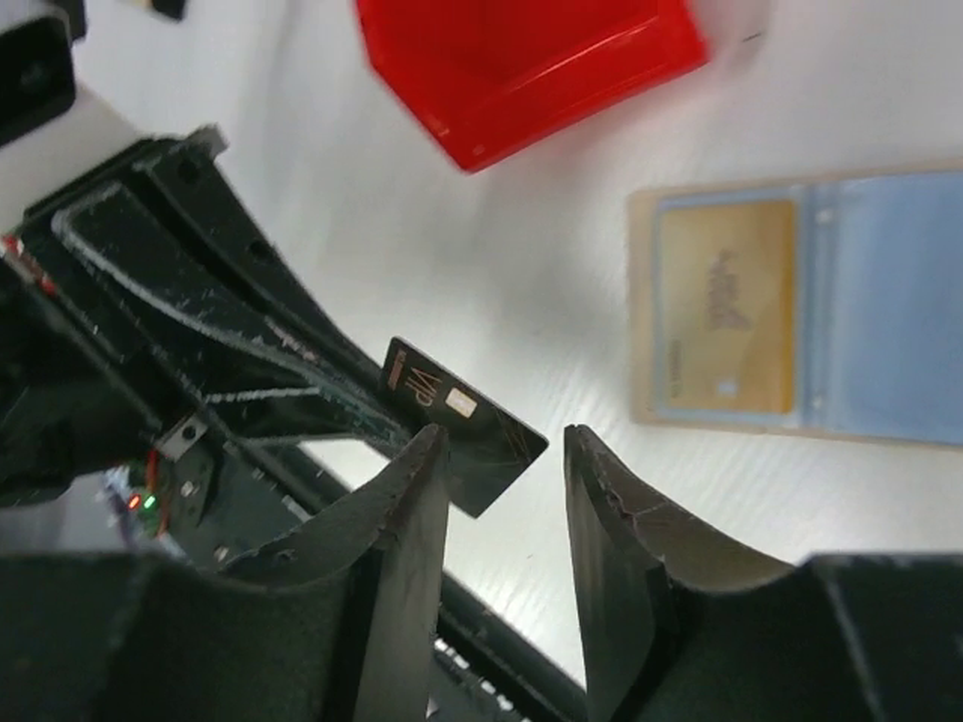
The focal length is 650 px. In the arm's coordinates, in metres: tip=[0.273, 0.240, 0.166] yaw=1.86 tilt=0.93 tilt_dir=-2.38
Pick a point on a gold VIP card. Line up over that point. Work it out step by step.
Gold VIP card: pixel (724, 247)
Where the gripper would land: (694, 373)
Gap right in the image ≈ 0.011 m
Gap up in the image ≈ 0.054 m
Image right, in the arm's axes = (cos(yaw), sin(yaw)) = (cos(1.86), sin(1.86)) = (-0.285, 0.958)
Image up, in the arm's axes = (-sin(yaw), cos(yaw)) = (-0.958, -0.285)
Move = gap right × image right + gap up × image up = 0.011 × (-0.285, 0.958) + 0.054 × (-0.958, -0.285) = (-0.055, -0.005) m
Target = tip + move = (0.273, 0.240) + (-0.055, -0.005) = (0.218, 0.235) m
Length of the move = √((-0.055)² + (-0.005)²) = 0.055 m
Lined up already (within 0.02 m)? 0.055 ≥ 0.02, so no
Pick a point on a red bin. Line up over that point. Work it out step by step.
Red bin: pixel (485, 106)
Where the gripper would land: (694, 373)
Gap right in the image ≈ -0.082 m
Gap up in the image ≈ 0.115 m
Image right, in the arm's axes = (cos(yaw), sin(yaw)) = (cos(1.86), sin(1.86)) = (-0.285, 0.958)
Image up, in the arm's axes = (-sin(yaw), cos(yaw)) = (-0.958, -0.285)
Move = gap right × image right + gap up × image up = -0.082 × (-0.285, 0.958) + 0.115 × (-0.958, -0.285) = (-0.087, -0.111) m
Target = tip + move = (0.273, 0.240) + (-0.087, -0.111) = (0.186, 0.129) m
Length of the move = √((-0.087)² + (-0.111)²) = 0.141 m
Lined up already (within 0.02 m)? 0.141 ≥ 0.02, so no
